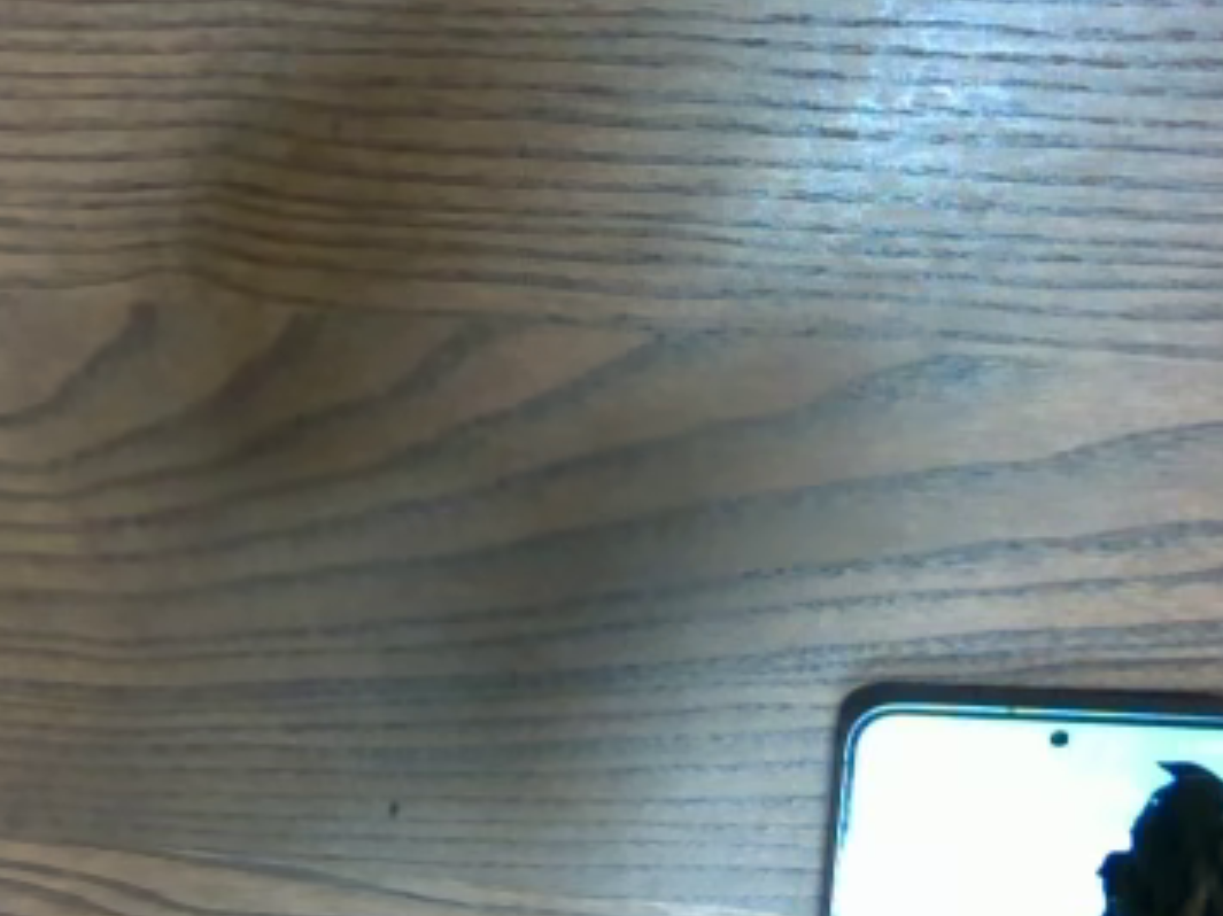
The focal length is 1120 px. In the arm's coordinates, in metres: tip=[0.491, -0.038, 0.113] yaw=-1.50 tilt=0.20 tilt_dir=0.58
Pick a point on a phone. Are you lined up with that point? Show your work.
Phone: pixel (993, 779)
Spot straight below the gripper: (579, 482)
Error right in the image ≈ 0.080 m
Error up in the image ≈ -0.055 m
Image right, in the arm's axes = (cos(yaw), sin(yaw)) = (cos(-1.50), sin(-1.50)) = (0.071, -0.997)
Image up, in the arm's axes = (-sin(yaw), cos(yaw)) = (0.997, 0.071)
Move = error right × image right + error up × image up = 0.080 × (0.071, -0.997) + (-0.055) × (0.997, 0.071) = (-0.049, -0.084) m
Target = tip + move = (0.491, -0.038) + (-0.049, -0.084) = (0.442, -0.122) m
Length of the move = √((-0.049)² + (-0.084)²) = 0.097 m
Lined up (within 0.02 m)? 0.097 ≥ 0.02, so no
